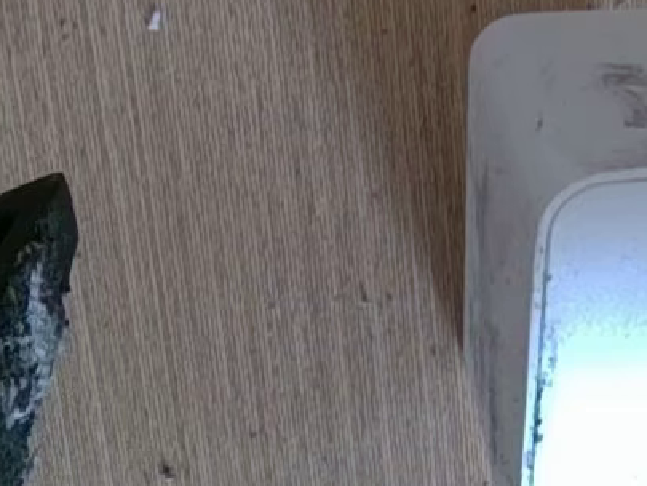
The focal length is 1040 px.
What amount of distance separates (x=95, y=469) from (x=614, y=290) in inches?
3.56

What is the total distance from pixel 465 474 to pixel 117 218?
0.062 metres

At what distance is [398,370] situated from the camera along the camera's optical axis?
5.90 inches

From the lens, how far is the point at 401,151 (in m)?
0.144

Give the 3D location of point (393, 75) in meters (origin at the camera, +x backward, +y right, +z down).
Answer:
(-0.142, 0.010, -0.022)

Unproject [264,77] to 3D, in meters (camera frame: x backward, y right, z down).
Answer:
(-0.141, -0.008, -0.022)

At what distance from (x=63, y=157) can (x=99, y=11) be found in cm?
2.0

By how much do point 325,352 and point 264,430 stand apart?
0.048 feet

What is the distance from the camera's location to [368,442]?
15.2 cm

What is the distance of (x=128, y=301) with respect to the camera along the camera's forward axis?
14.7 centimetres

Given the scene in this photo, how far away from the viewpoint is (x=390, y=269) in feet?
0.482

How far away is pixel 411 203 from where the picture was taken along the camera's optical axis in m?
0.145

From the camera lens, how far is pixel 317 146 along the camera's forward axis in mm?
143

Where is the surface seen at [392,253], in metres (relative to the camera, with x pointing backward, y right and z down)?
(-0.147, 0.010, 0.001)

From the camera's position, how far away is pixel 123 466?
5.97 inches

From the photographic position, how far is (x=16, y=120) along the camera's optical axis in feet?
0.464
